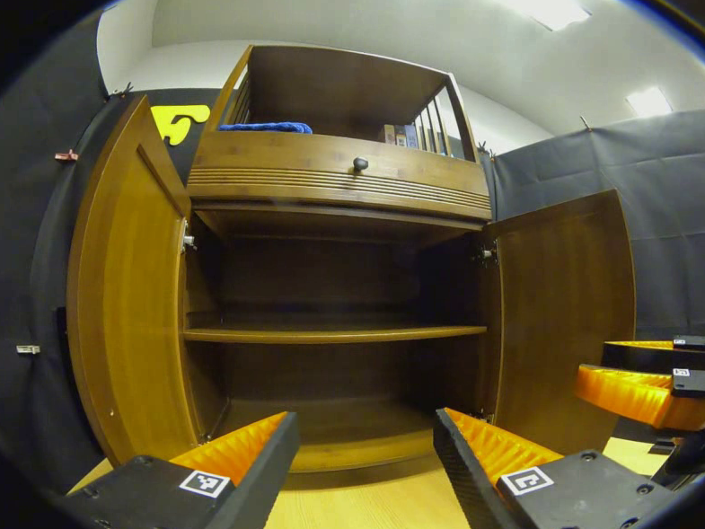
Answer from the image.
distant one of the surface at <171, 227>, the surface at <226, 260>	the surface at <226, 260>
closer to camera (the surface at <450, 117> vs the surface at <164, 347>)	the surface at <164, 347>
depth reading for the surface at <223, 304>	28 in
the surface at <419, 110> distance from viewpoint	33 in
